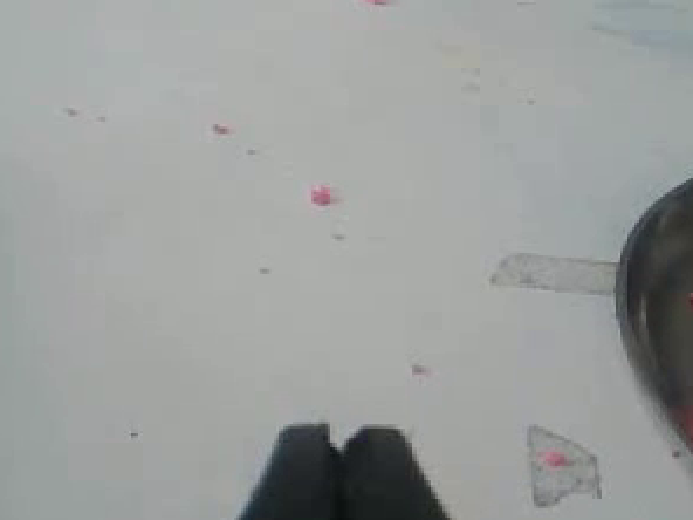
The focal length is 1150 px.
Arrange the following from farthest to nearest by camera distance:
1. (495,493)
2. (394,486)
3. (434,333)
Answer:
(434,333)
(495,493)
(394,486)

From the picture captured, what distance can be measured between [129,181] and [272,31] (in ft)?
0.489

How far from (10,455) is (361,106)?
0.237 meters

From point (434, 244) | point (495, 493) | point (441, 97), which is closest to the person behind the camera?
point (495, 493)

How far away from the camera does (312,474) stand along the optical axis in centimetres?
10.4

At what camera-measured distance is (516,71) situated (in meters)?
0.547

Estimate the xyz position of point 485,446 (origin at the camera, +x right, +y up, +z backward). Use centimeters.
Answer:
(4.1, -5.5, -34.7)

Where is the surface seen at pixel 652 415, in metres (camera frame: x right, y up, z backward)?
(0.096, -0.048, -0.367)

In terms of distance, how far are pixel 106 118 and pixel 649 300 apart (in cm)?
22.7

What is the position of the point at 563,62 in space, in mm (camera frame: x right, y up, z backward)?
(105, 97, -560)

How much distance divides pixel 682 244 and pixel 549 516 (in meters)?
0.147

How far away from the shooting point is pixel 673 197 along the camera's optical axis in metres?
0.442

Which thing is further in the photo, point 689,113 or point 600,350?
point 689,113

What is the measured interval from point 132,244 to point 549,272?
15.0 cm

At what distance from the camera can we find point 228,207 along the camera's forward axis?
43.1 cm

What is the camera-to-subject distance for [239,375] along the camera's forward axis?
0.359 meters

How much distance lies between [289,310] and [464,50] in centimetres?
22.4

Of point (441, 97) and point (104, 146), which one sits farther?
point (441, 97)

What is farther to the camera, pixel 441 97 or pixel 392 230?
pixel 441 97

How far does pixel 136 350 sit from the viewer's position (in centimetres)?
36.4

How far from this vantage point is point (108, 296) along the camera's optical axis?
383mm

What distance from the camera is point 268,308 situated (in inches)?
15.22

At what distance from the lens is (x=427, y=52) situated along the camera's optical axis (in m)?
0.552
